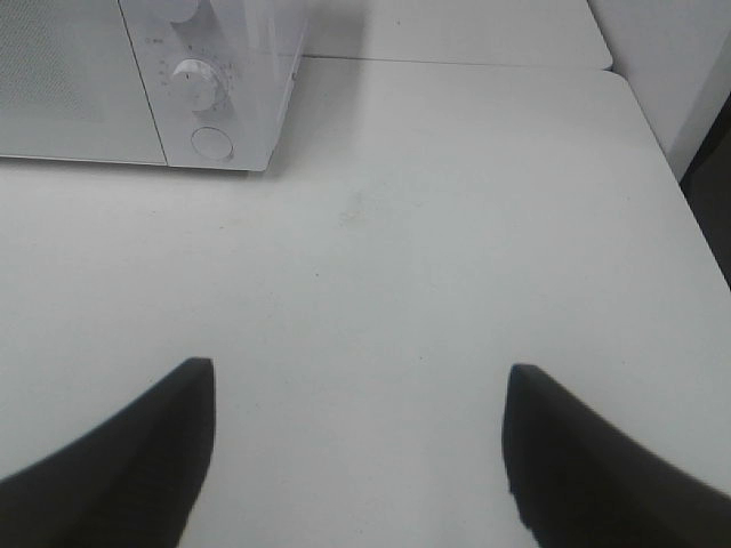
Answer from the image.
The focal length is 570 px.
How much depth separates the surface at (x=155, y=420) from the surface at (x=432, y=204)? ~0.434 m
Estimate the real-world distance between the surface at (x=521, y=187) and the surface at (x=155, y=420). ~0.494 m
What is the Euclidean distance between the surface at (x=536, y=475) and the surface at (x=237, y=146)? ~0.450 m
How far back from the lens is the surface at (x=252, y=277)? ~0.459 m
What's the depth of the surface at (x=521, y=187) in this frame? ~0.540 m
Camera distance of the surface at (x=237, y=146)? ~0.509 m
